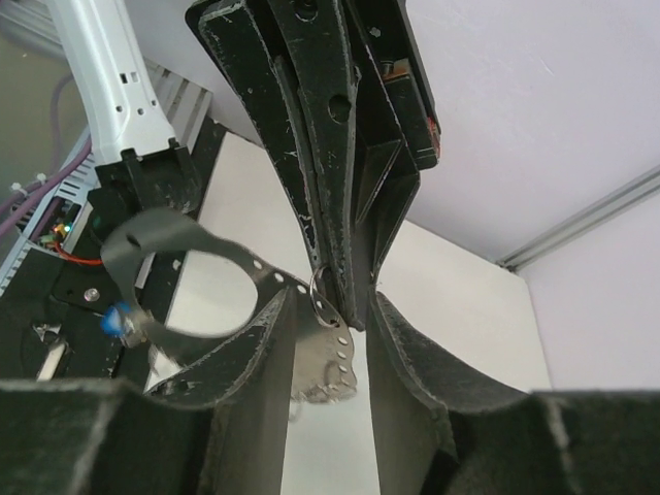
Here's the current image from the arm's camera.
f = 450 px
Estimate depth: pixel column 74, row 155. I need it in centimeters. approx. 53.0 centimeters
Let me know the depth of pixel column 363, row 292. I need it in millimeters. approx. 169 millimeters
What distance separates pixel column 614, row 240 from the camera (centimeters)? approx. 83.0 centimeters
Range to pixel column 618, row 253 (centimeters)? approx. 81.6 centimeters
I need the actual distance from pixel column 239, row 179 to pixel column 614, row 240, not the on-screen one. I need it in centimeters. approx. 69.8 centimeters
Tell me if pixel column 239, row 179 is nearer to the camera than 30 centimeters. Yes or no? no
